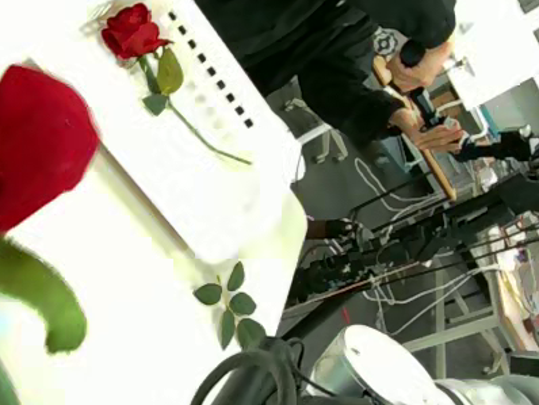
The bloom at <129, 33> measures 7 cm across.
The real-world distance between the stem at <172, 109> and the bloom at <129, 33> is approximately 13 cm.
